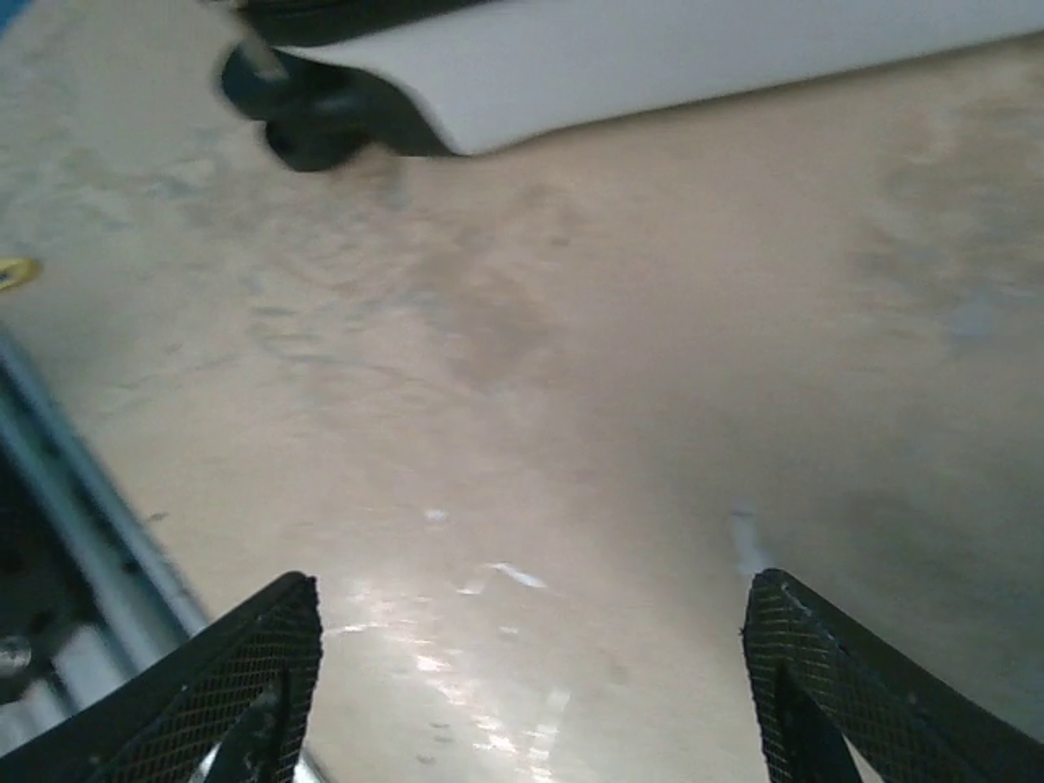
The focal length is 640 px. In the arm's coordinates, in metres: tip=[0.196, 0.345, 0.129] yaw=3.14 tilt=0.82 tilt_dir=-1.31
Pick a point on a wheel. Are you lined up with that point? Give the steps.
Wheel: at (302, 115)
Where the gripper would land, going straight down: (634, 594)
Gap right in the image ≈ -0.118 m
Gap up in the image ≈ 0.185 m
Image right, in the arm's axes = (cos(yaw), sin(yaw)) = (cos(3.14), sin(3.14)) = (-1.000, 0.002)
Image up, in the arm's axes = (-sin(yaw), cos(yaw)) = (-0.002, -1.000)
Move = gap right · image right + gap up · image up = -0.118 · (-1.000, 0.002) + 0.185 · (-0.002, -1.000) = (0.118, -0.185) m
Goal = tip + move = (0.196, 0.345) + (0.118, -0.185) = (0.314, 0.160) m
Distance to move = √(0.118² + (-0.185)²) = 0.219 m
Lined up (within 0.02 m)? 0.219 ≥ 0.02, so no
